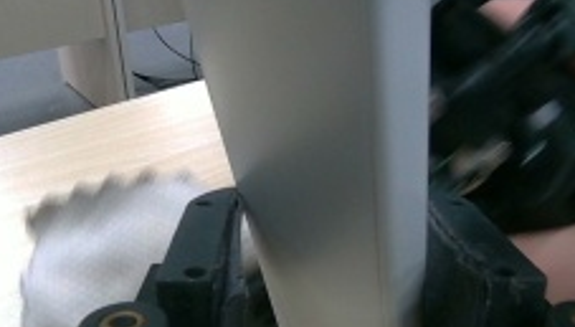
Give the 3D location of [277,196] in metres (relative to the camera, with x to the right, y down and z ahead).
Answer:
(-0.002, 0.005, 0.088)

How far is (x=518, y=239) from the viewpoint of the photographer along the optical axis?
0.456ft

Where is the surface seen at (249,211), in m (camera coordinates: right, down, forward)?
(-0.007, 0.009, 0.099)

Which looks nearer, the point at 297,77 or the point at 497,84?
the point at 297,77

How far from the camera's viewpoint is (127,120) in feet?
1.59

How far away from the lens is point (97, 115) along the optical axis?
495mm

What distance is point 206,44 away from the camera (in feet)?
0.27

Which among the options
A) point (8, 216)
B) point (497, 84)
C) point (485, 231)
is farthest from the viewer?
point (8, 216)

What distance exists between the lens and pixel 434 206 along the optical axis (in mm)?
92

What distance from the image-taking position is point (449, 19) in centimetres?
12.6

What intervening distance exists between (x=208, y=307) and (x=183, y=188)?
13.9cm

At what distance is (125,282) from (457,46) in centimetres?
13.4

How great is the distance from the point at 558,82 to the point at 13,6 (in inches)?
62.66

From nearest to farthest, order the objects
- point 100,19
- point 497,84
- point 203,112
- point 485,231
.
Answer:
point 485,231 < point 497,84 < point 203,112 < point 100,19

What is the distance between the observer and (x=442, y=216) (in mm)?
89

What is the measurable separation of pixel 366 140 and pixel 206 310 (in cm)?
3.1

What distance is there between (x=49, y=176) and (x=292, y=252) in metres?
0.36

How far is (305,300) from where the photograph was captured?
0.10 meters

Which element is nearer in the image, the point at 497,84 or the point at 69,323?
the point at 497,84

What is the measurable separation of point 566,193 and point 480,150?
26 mm

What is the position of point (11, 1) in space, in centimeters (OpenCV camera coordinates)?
(-72.8, -42.6, 144.8)

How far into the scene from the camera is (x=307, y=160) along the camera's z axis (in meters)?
0.07

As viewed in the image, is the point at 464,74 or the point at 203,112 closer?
the point at 464,74
